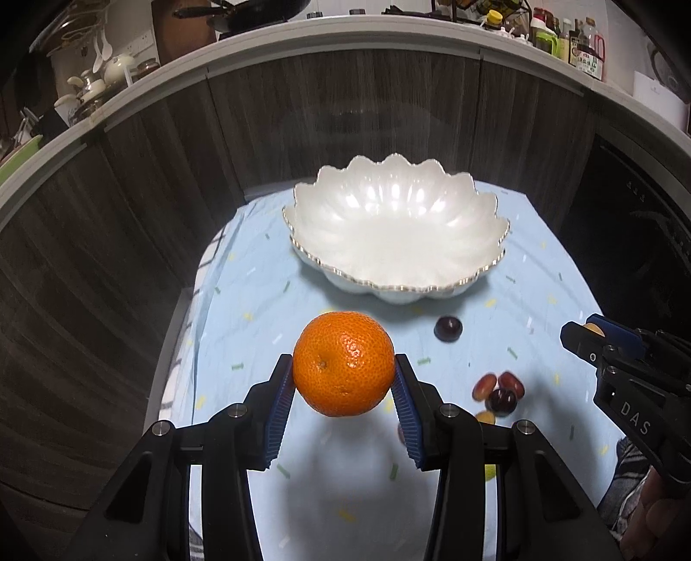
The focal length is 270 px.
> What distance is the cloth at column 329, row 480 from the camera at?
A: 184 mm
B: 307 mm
A: 184 mm
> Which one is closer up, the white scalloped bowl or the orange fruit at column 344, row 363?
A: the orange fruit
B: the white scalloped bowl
A: the orange fruit
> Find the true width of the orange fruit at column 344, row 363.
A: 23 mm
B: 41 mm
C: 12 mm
B: 41 mm
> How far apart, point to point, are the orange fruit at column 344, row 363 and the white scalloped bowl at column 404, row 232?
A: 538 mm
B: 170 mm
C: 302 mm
C: 302 mm
